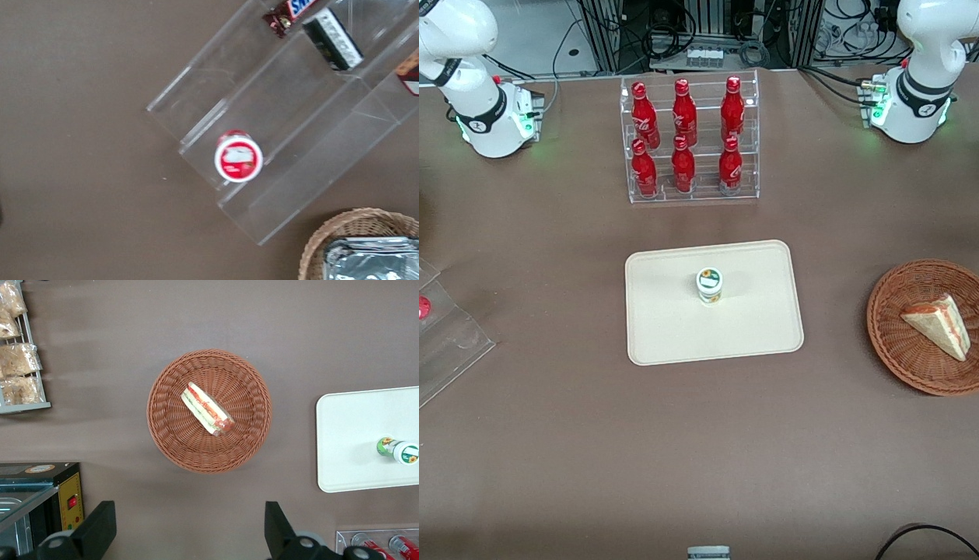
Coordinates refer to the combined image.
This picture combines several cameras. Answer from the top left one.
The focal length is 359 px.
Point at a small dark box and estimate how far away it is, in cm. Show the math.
Pixel: (332, 38)
Opposite edges: (315, 16), (351, 69)
Size in the image = sqrt((351 - 315)**2 + (69 - 16)**2) = 64 px
True size ~ 7.5 cm
Distance = focal length * true size / size in the image = 359 * 7.5 / 64 = 42.1 cm
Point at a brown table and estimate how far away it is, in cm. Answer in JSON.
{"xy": [89, 56], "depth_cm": 56.5}
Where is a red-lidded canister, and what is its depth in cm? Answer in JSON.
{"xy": [239, 155], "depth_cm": 41.7}
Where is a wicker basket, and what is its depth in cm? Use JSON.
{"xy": [313, 255], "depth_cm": 58.2}
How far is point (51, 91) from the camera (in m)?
0.579
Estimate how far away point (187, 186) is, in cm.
60.8
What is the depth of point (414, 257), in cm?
54.6
